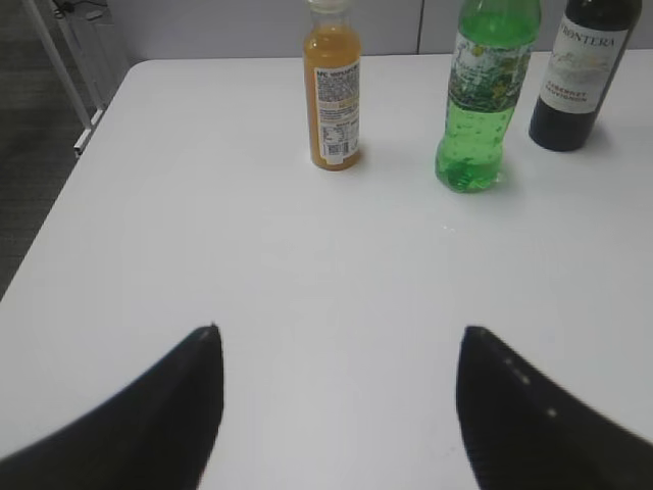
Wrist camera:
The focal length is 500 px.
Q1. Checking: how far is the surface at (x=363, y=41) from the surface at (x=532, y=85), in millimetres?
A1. Roughly 221 millimetres.

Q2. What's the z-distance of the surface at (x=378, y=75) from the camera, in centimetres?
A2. 65.8 centimetres.

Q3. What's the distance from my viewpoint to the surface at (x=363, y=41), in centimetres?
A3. Looks like 66.5 centimetres.

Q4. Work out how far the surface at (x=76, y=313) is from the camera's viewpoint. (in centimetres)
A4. The camera is 40.4 centimetres from the surface at (x=76, y=313).

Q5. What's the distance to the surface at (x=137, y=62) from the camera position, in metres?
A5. The depth is 0.686 metres.

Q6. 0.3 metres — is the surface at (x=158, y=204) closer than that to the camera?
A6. no

